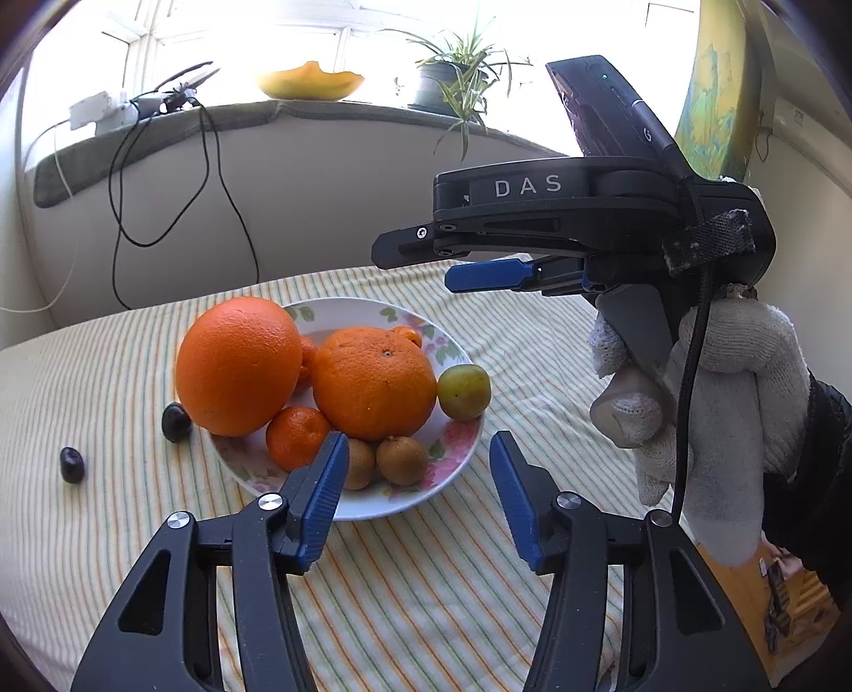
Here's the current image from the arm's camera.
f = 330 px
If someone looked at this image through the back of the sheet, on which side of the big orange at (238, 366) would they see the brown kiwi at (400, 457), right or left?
Left.

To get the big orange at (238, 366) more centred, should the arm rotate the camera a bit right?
No.

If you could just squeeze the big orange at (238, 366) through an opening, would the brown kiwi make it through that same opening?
Yes.

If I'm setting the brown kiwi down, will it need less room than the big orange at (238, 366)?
Yes.

